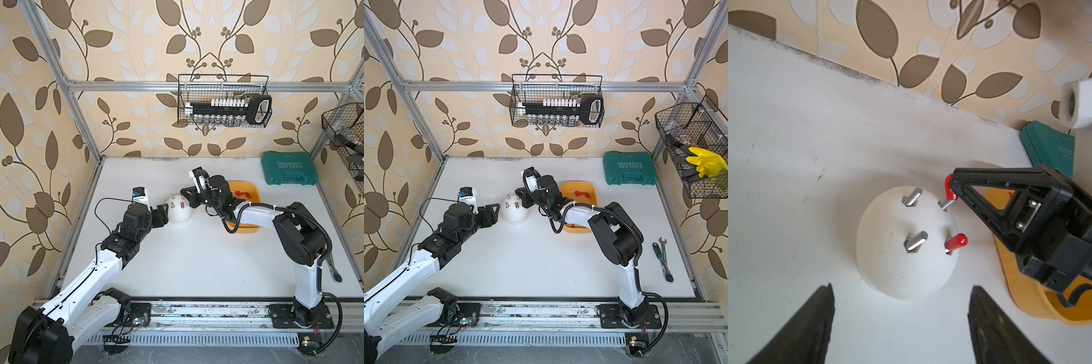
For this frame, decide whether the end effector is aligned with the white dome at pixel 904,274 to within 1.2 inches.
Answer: no
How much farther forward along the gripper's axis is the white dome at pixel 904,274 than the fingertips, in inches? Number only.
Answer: 2.7
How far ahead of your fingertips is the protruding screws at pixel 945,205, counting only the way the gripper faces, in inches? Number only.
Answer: 4.6
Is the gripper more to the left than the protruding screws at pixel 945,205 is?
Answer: yes
